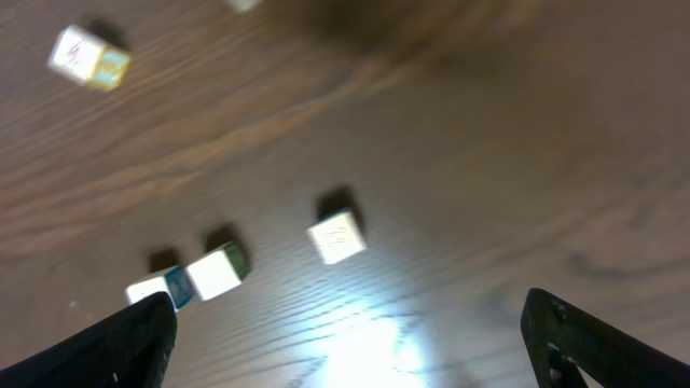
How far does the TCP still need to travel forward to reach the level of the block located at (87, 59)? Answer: Roughly 7.6 inches ahead of the tips.
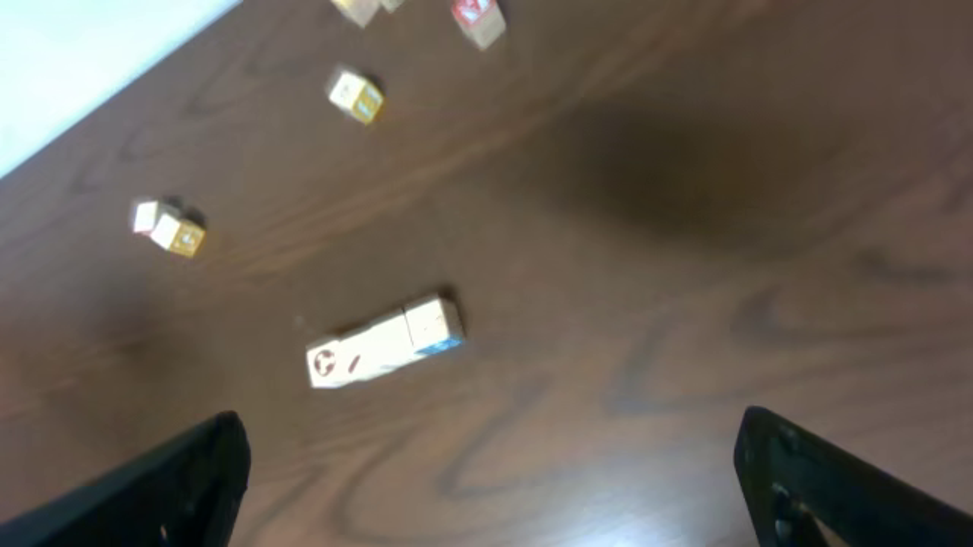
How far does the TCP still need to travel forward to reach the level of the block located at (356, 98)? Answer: Roughly 14.7 inches ahead of the tips.
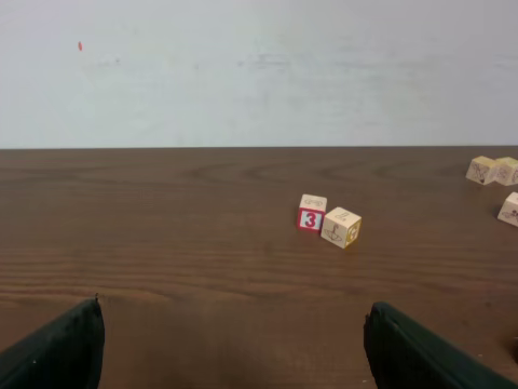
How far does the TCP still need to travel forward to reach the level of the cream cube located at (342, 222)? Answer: Roughly 9.9 inches ahead of the tips.
